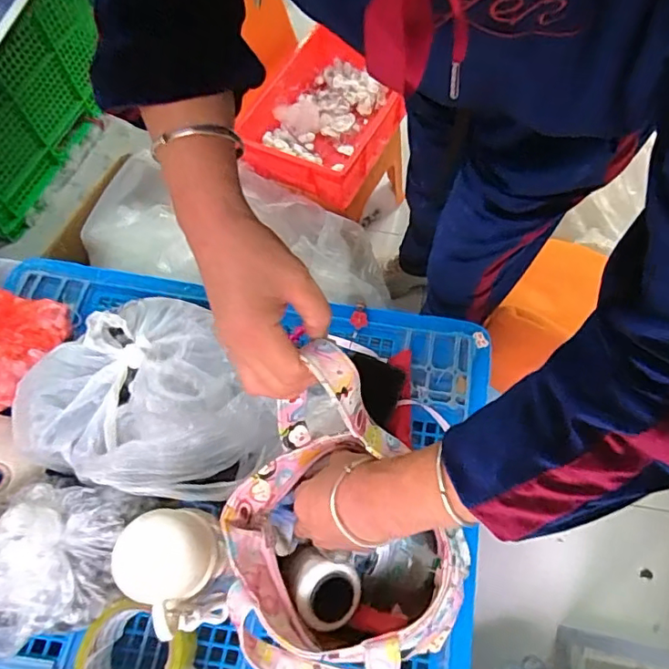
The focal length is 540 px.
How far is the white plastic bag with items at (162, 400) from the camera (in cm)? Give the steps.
Edges: (11, 405), (276, 405)
Actual span: about 28.5 cm
Span in pixels = 276 - 11 = 265 px
Distance from the camera = focal length * actual span / span in pixels = 540 * 28.5 / 265 = 58.1 cm
